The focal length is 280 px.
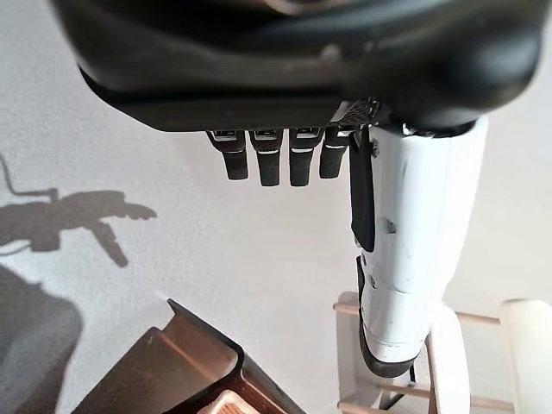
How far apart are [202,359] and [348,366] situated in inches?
24.17

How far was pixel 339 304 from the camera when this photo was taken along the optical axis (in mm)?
1029

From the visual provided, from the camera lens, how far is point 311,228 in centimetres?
101.3

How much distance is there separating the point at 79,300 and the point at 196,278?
0.225 metres

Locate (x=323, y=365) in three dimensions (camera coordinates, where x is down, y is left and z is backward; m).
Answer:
(0.536, -0.130, -0.913)

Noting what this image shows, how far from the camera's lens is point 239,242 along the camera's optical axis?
0.768 metres

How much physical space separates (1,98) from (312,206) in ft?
2.761

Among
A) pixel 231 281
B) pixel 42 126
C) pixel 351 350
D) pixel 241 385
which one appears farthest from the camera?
pixel 351 350

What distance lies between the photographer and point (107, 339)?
50.7cm

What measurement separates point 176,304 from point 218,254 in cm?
16.3

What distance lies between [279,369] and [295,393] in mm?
97

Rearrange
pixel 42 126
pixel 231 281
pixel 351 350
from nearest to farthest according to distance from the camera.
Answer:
pixel 42 126
pixel 231 281
pixel 351 350

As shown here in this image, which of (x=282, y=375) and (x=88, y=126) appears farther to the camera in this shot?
(x=282, y=375)

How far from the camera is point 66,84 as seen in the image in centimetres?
53.7

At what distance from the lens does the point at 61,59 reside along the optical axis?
537mm

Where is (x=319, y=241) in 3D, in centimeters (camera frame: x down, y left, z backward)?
(14.6, -13.1, -102.8)

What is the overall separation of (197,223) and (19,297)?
1.109ft

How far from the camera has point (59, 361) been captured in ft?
1.486

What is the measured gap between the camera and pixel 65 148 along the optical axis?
521 mm

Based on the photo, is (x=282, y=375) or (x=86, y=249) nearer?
(x=86, y=249)

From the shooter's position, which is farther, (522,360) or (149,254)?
(522,360)

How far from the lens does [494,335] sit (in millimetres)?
1050

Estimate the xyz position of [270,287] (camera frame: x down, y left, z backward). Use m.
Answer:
(0.252, 0.039, -0.815)
